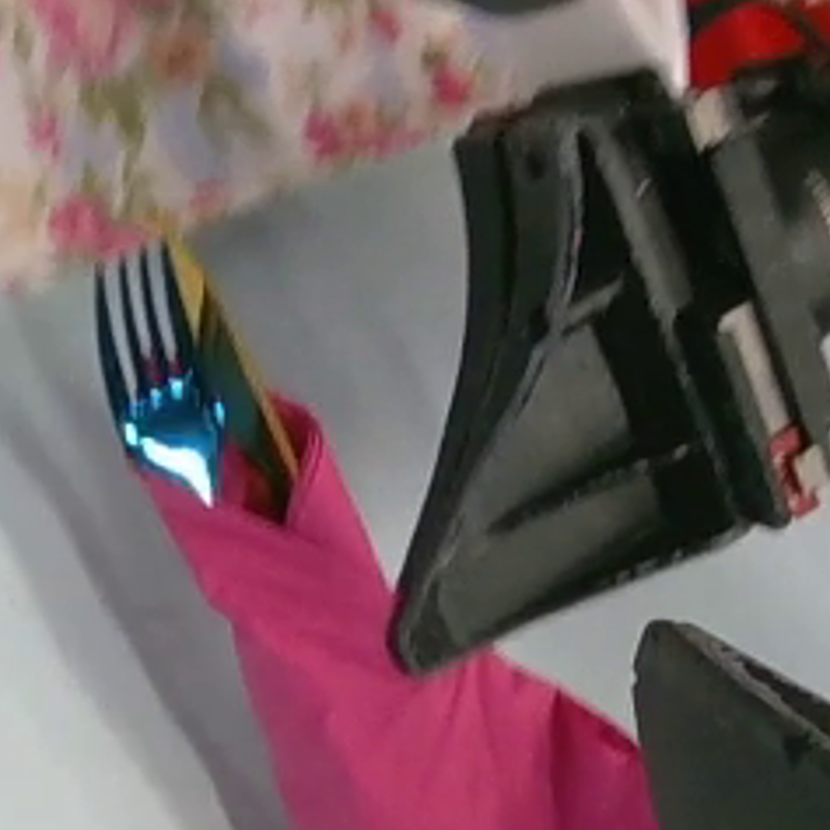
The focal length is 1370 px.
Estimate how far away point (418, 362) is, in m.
0.422
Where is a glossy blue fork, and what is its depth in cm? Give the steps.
Position in the image: (162, 400)
Edge pixels: (110, 400), (196, 371)
Apparent size = sqrt((196 - 110)**2 + (400 - 371)**2) = 91 px
True size ~ 2.0 cm
Distance = focal length * true size / apparent size = 1370 * 2.0 / 91 = 30.1 cm
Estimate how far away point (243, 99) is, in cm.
40.4
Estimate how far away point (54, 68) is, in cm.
36.7
